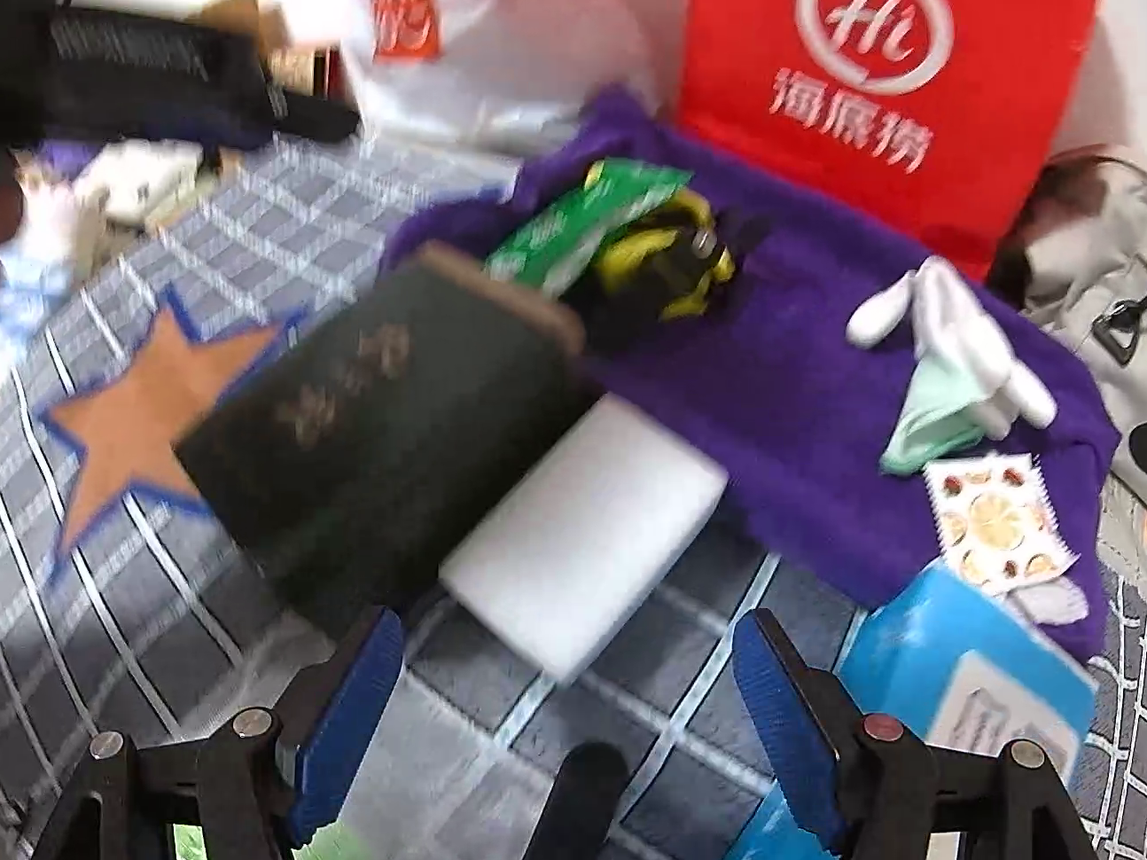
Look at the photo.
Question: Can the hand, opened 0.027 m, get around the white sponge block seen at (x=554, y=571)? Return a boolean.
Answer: False

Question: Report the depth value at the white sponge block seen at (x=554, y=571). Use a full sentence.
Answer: The white sponge block seen at (x=554, y=571) sits 15.3 cm from the camera.

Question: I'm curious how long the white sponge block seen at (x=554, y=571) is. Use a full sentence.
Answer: In the real world, the longest dimension of the white sponge block seen at (x=554, y=571) is about 8.1 cm.

